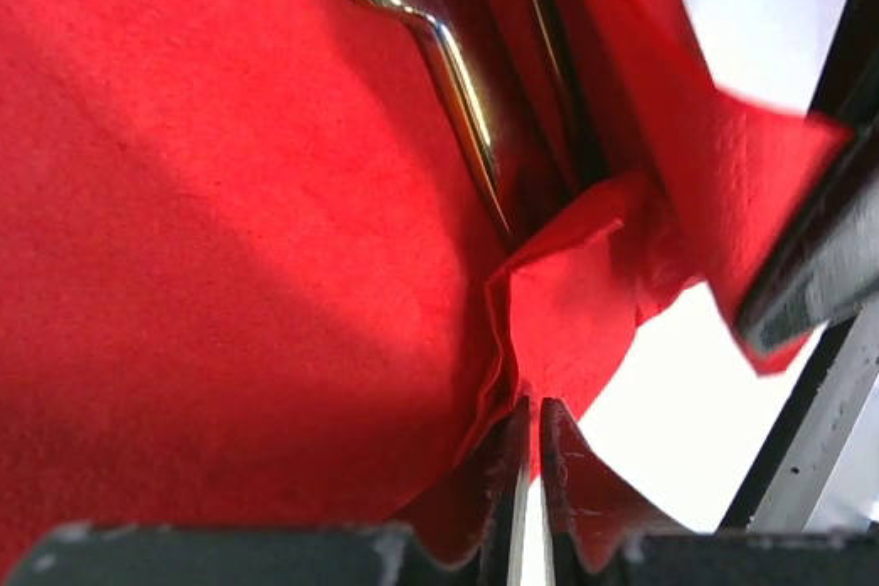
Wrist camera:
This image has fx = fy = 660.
Distance between end-effector fingertips and the metal handle at (x=433, y=44) (m)? Answer: 0.081 m
Fingertips: closer than 0.1 m to the napkin at (x=213, y=229)? Answer yes or no. Answer: yes
